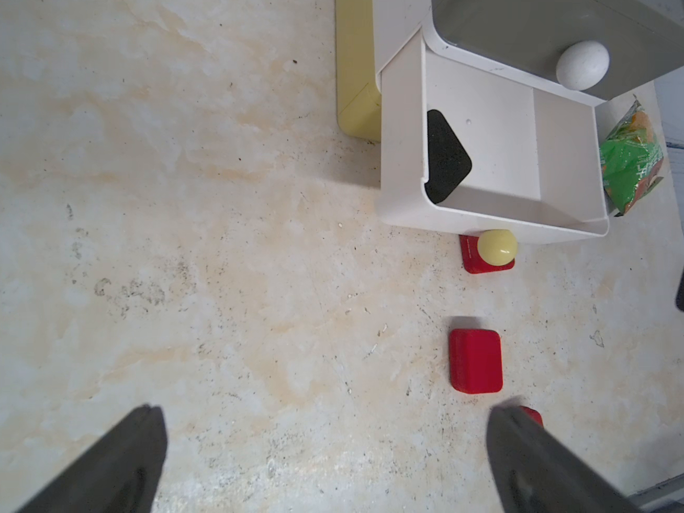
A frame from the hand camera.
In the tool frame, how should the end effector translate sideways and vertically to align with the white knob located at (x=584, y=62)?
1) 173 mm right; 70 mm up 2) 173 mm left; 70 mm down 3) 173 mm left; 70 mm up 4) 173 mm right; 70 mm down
1)
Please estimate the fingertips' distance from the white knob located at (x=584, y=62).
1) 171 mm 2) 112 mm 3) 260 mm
3)
